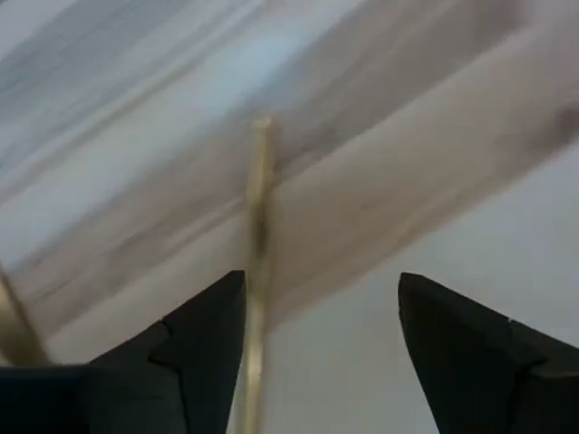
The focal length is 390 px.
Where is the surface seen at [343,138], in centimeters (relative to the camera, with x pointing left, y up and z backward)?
(-1.9, 2.8, -13.7)

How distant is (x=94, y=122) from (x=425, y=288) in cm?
12.1

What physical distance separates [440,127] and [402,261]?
0.049m

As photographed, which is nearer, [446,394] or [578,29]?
[446,394]

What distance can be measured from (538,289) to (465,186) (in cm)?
4.9

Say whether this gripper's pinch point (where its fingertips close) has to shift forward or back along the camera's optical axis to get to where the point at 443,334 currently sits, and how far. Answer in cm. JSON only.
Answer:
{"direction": "back", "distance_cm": 2.8}

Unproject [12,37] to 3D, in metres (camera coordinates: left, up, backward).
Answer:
(0.095, 0.061, -0.132)

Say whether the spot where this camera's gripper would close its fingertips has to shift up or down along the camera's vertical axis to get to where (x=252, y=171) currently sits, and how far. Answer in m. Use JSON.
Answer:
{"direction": "up", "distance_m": 0.036}

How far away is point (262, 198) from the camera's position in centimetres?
14.0

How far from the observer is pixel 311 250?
143mm

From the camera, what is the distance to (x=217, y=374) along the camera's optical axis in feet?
0.255

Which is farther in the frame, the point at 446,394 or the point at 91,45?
the point at 91,45

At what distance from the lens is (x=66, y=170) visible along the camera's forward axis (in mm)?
139

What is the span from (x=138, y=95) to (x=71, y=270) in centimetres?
6.9

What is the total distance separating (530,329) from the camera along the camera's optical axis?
2.80 inches

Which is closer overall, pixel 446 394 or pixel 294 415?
pixel 446 394

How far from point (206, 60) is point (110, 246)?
75 millimetres

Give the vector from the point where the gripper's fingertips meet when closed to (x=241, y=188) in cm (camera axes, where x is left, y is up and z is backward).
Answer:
(2.6, 3.0, -3.0)

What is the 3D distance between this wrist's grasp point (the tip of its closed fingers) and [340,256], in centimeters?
3.6

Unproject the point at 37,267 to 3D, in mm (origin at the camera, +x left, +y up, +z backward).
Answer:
(94, -19, -144)

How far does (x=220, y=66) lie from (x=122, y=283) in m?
0.086

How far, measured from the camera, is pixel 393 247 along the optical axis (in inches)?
5.62

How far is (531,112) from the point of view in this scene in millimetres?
135

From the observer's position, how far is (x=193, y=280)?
0.145 meters

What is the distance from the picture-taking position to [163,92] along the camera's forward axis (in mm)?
135
